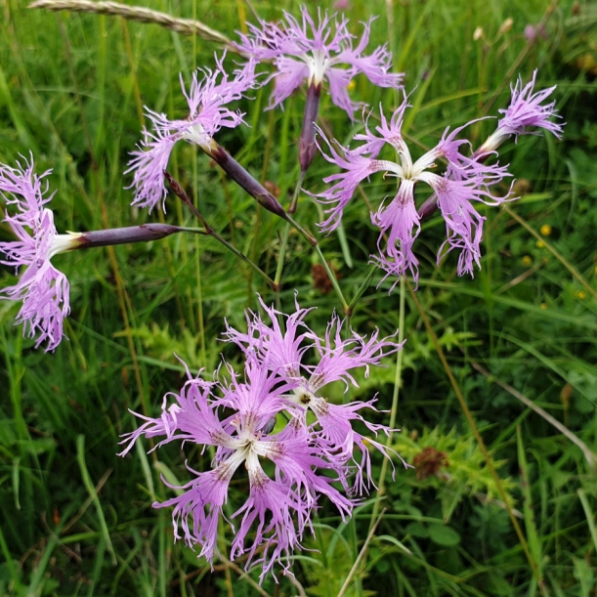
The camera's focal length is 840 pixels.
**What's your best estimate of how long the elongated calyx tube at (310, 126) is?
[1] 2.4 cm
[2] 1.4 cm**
1

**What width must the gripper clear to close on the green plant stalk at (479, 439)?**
0.2 cm

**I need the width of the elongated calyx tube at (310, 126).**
0.4 cm

